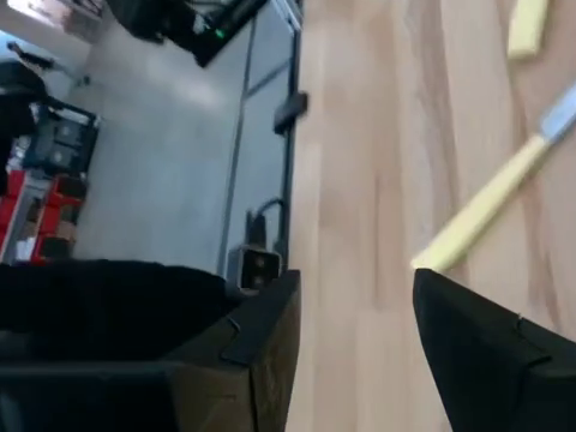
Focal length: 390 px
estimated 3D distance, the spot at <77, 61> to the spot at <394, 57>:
220.7 inches
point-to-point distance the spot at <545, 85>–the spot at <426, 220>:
4.4 inches
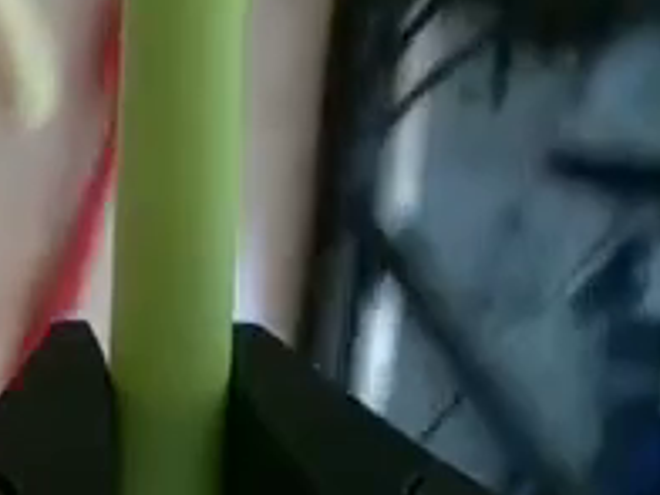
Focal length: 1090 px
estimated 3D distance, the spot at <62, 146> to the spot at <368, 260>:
10.3 inches
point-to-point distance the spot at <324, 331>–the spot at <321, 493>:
22.0 inches
